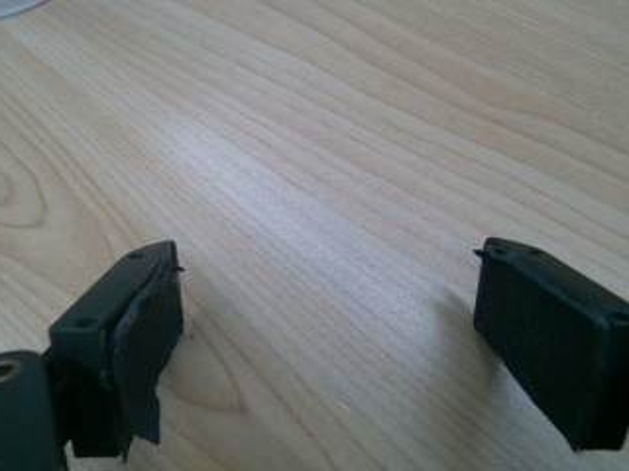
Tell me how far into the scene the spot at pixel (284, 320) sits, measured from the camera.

About 4.2 in

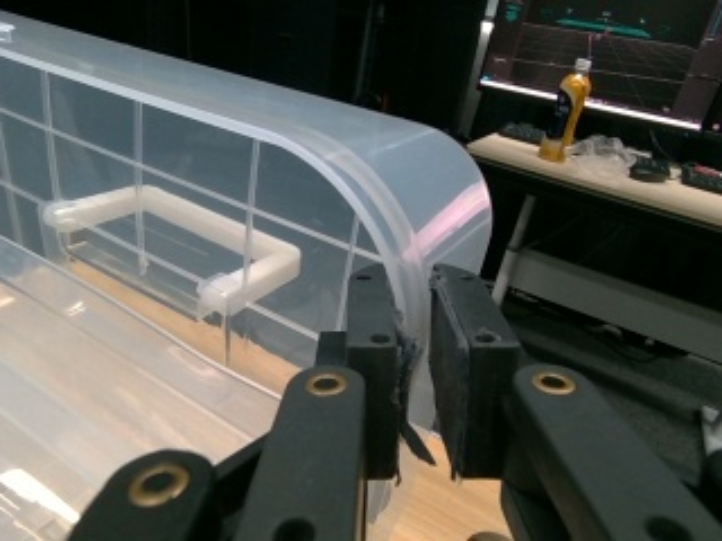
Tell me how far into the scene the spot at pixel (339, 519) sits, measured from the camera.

About 1.9 in

